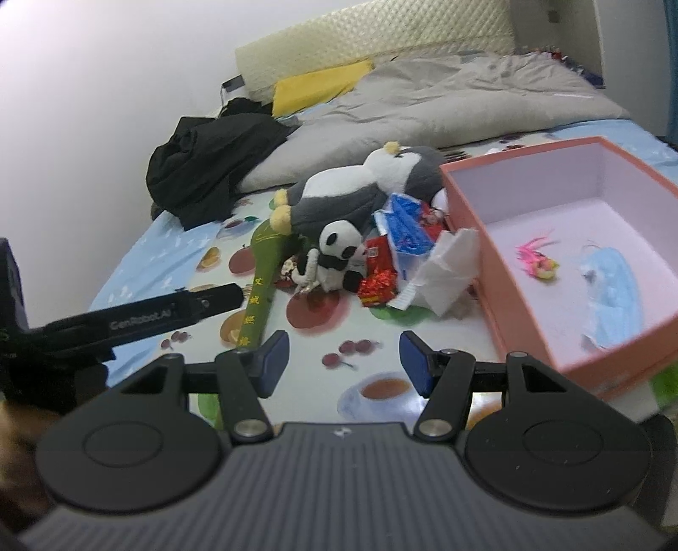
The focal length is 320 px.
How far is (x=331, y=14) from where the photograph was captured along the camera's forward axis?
1530mm

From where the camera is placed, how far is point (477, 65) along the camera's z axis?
99.9cm

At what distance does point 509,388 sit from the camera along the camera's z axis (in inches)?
2.67

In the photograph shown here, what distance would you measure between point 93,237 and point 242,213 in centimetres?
103.5

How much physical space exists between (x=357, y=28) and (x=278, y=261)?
181.2cm

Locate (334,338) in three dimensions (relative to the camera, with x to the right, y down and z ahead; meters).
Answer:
(-0.014, 0.099, 0.402)

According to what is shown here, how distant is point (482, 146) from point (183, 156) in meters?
0.807

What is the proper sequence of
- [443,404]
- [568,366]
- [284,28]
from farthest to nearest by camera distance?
[284,28] > [568,366] > [443,404]

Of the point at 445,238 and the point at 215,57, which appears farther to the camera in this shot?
the point at 215,57

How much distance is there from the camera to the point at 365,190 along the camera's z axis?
50.6cm

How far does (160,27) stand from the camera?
5.051ft

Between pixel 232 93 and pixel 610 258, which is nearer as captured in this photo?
pixel 610 258

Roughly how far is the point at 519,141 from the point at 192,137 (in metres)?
0.903

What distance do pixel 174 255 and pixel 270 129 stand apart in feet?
1.723

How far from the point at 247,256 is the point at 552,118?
840 millimetres

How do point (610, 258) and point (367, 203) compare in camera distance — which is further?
point (367, 203)

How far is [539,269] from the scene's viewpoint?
0.353 metres

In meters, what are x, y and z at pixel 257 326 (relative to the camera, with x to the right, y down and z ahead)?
(-0.124, 0.092, 0.432)

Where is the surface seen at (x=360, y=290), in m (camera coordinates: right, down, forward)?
(0.022, 0.038, 0.428)

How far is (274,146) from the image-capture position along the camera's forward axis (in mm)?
933

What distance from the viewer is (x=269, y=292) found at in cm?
49.1

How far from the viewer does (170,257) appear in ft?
2.432

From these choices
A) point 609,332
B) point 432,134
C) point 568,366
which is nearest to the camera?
point 568,366
